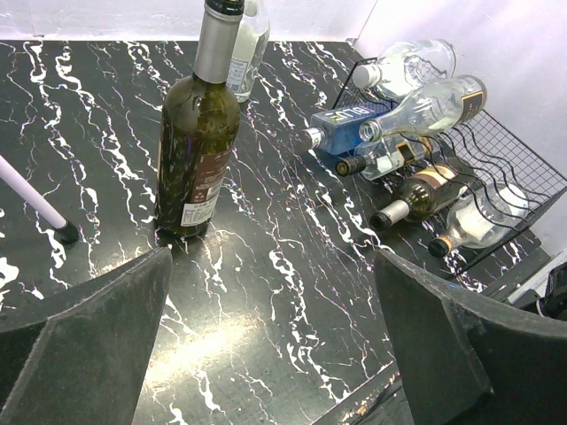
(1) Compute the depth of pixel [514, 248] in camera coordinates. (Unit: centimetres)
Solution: 67.6 centimetres
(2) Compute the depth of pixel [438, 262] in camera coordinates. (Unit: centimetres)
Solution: 57.9 centimetres
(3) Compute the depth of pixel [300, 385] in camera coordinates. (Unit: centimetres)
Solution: 39.3 centimetres
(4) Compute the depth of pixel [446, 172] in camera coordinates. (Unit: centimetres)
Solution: 60.0 centimetres
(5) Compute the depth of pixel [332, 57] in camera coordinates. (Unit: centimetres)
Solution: 88.8 centimetres
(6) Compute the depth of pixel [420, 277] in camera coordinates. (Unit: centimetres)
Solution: 10.7 centimetres
